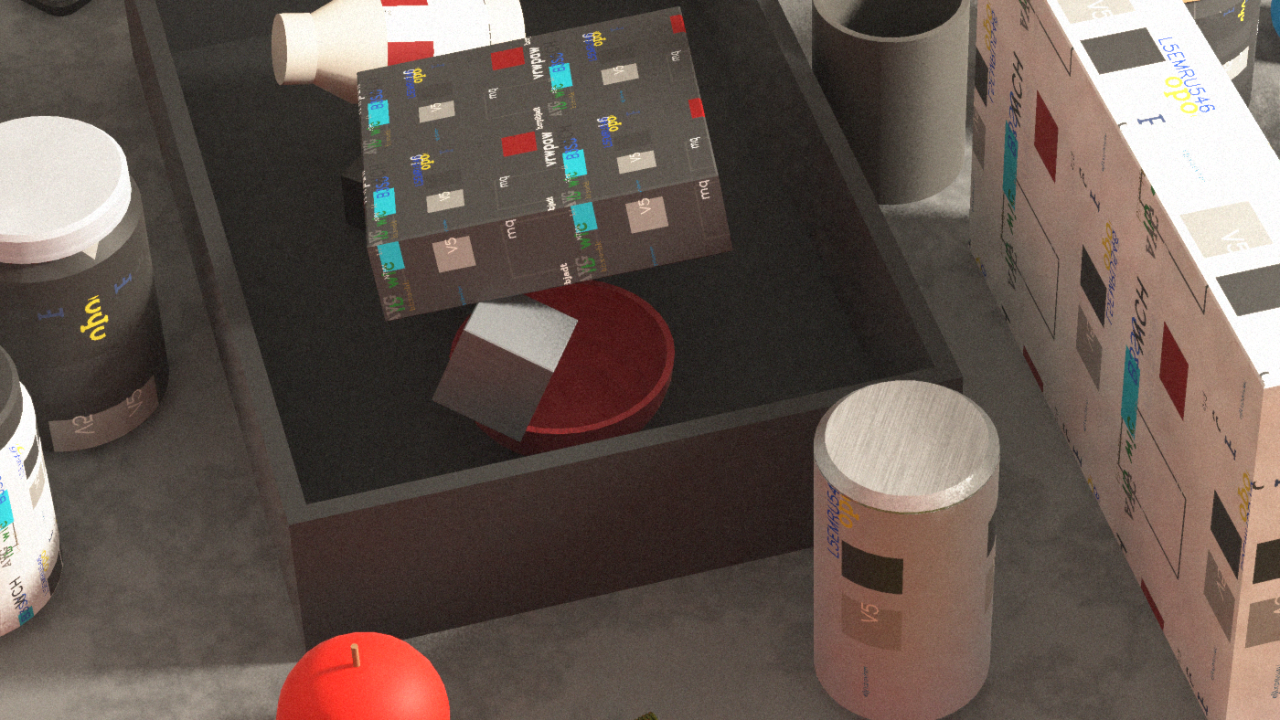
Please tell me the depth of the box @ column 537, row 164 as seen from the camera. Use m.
About 1.47m.

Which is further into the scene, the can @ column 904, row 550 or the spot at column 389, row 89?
It's the spot at column 389, row 89.

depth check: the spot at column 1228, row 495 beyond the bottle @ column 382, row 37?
no

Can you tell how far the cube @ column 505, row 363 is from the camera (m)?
About 1.45m.

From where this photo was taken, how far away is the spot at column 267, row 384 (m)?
About 1.45m from the camera.

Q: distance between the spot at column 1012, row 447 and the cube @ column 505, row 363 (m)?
approx 0.21m

